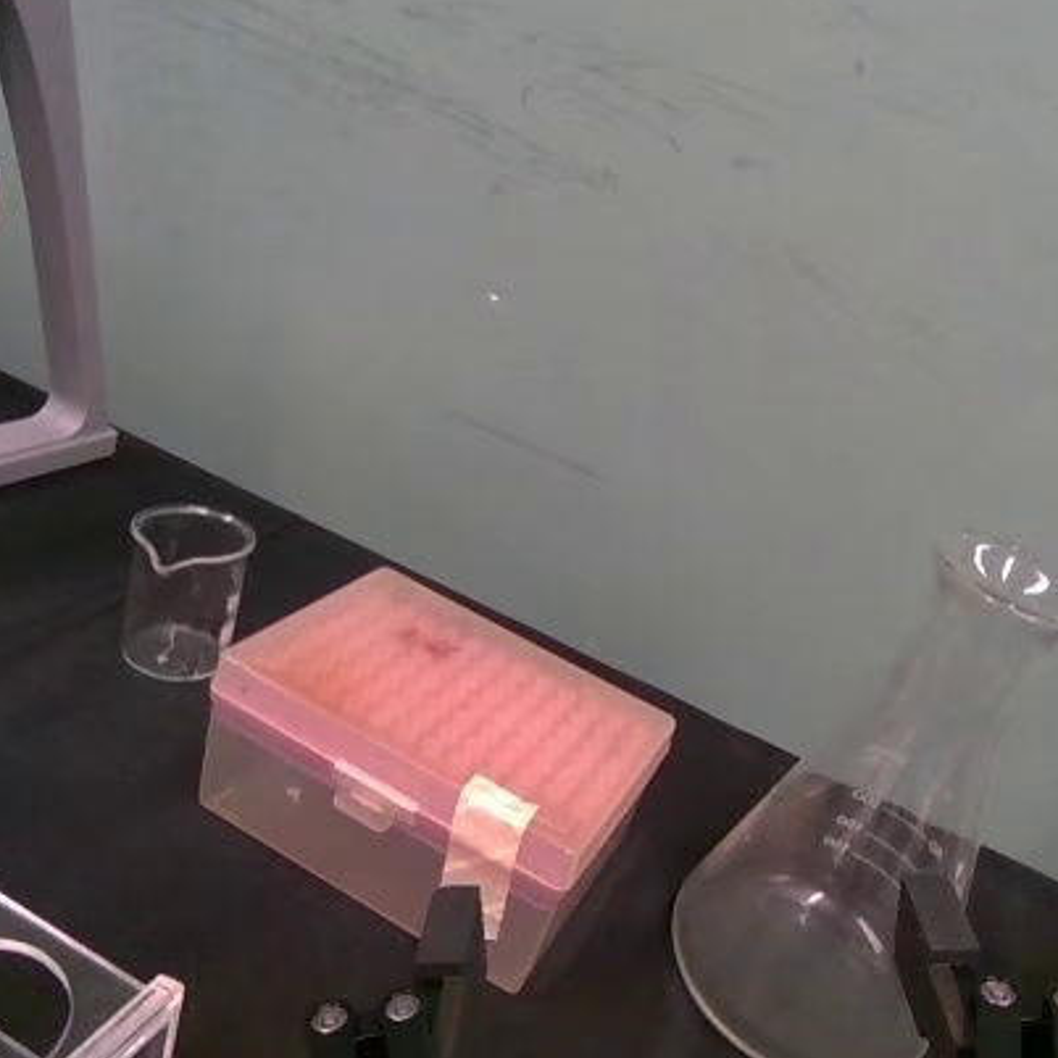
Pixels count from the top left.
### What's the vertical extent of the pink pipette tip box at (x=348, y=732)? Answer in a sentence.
The pink pipette tip box at (x=348, y=732) stands 56 mm high.

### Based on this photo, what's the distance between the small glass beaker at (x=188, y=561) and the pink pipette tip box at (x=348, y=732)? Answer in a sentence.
The distance from the small glass beaker at (x=188, y=561) to the pink pipette tip box at (x=348, y=732) is 99 mm.

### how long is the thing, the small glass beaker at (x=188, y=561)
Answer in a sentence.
From one end to the other, the small glass beaker at (x=188, y=561) is roughly 60 mm.

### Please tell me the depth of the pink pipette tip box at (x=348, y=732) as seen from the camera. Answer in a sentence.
Seen from the camera, the pink pipette tip box at (x=348, y=732) lies at a depth of 274 mm.

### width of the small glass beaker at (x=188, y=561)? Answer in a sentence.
The width of the small glass beaker at (x=188, y=561) is 35 mm.

